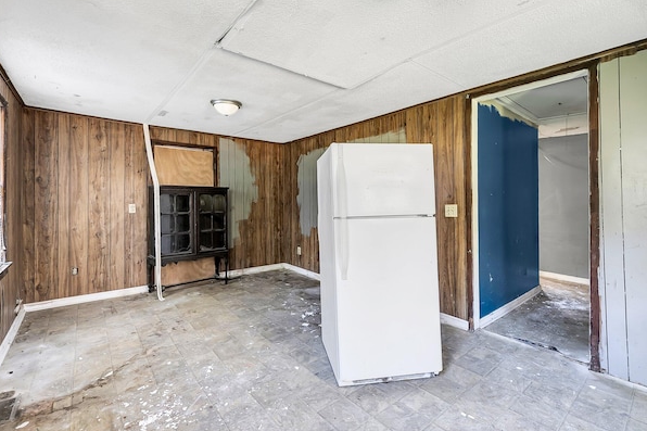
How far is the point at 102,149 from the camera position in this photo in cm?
373

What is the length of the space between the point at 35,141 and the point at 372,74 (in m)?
3.80

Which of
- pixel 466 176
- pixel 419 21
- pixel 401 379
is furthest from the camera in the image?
pixel 466 176

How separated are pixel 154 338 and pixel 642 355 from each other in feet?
12.1

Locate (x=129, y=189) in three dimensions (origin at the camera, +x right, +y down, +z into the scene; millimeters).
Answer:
(-2603, -354, 3947)

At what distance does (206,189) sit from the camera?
13.8ft

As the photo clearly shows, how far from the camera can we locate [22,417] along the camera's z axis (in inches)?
67.4

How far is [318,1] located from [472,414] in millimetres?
2436

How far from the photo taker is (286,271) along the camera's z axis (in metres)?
5.20

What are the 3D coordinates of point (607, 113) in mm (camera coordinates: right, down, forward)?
(1961, -709, 2108)

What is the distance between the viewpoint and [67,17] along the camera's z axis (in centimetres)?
165

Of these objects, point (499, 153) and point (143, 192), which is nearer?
point (499, 153)

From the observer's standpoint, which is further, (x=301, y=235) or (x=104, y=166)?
(x=301, y=235)

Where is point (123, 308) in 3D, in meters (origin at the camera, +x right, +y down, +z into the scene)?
(-2.32, 1.08, 3.43)

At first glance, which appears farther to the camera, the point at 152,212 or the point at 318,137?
the point at 318,137

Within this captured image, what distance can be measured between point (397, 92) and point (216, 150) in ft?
9.78

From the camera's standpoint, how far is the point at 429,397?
1.92 m

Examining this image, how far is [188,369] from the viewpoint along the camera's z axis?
2210 millimetres

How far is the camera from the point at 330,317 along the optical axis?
2244 millimetres

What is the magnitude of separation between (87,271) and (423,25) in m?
4.42

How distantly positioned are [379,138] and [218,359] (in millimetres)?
2953

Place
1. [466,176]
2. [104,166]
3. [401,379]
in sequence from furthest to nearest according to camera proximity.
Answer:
[104,166]
[466,176]
[401,379]

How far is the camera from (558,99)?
3251 mm
